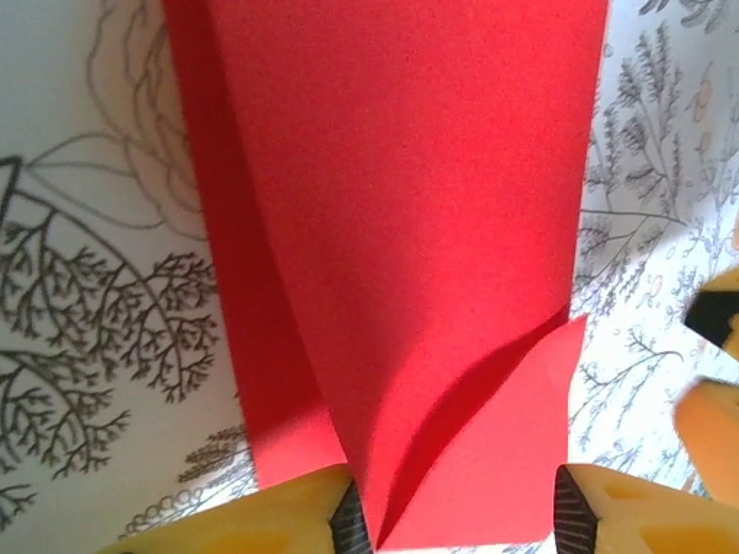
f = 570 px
Question: Tell me the sideways distance I'd have to cover to line up with the red paper @ (409,74). Measure in m. Roughly is fine.
Answer: left 0.01 meters

Question: In the wrist image, what vertical offset does the red paper @ (409,74) have from the end effector's pointing axis?
[a] down 0.06 meters [b] up 0.06 meters
Answer: b

Question: The red paper @ (409,74): how far in front of the fingers, along the direction the hand points?
[a] 0.01 meters [b] 0.03 meters [c] 0.06 meters [d] 0.02 meters
Answer: b

